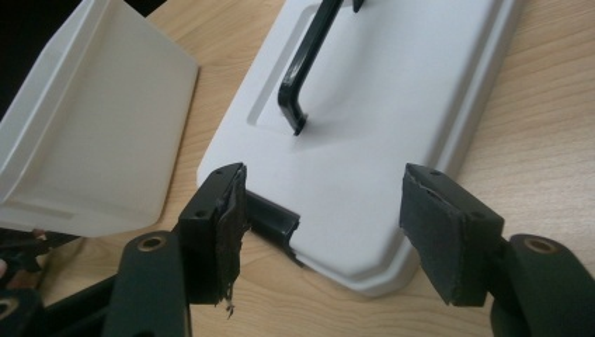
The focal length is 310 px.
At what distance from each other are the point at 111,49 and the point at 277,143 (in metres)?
0.203

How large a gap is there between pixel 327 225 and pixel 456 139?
7.6cm

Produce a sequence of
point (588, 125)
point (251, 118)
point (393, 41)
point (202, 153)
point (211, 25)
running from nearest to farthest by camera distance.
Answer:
point (588, 125)
point (393, 41)
point (251, 118)
point (202, 153)
point (211, 25)

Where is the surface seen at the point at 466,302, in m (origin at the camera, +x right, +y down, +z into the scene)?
(0.041, 0.032, 0.073)

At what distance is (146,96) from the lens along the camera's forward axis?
308 mm

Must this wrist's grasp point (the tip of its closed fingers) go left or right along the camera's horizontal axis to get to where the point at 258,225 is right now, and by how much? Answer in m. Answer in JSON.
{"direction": "left", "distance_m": 0.032}

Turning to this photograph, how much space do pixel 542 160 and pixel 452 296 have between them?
0.338 ft

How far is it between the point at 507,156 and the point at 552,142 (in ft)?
0.059

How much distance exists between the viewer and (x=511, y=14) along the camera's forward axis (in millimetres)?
158

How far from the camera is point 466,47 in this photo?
0.151m

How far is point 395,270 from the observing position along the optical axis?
0.138m

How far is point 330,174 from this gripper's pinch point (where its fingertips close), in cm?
5.6

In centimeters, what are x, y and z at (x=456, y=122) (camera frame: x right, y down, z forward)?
(7.8, -2.2, 14.8)

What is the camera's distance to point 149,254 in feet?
0.211

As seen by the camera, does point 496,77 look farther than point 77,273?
No

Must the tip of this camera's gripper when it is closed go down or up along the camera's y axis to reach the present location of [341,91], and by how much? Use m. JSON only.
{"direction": "up", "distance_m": 0.053}

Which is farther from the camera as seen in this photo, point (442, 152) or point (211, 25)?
point (211, 25)

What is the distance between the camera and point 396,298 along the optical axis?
15.2 cm

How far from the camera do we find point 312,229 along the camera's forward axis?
0.161 m

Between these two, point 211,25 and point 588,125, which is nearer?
point 588,125

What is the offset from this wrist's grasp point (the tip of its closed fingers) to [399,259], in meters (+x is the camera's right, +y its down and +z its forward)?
(0.038, 0.035, 0.026)

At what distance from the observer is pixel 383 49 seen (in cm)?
18.0

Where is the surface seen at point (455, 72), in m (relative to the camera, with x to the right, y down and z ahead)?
(0.078, -0.047, 0.149)

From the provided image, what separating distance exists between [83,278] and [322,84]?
0.364 meters

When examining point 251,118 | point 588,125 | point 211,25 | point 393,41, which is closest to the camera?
point 588,125

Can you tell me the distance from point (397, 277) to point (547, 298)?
9.2 cm

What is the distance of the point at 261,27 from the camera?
0.336 metres
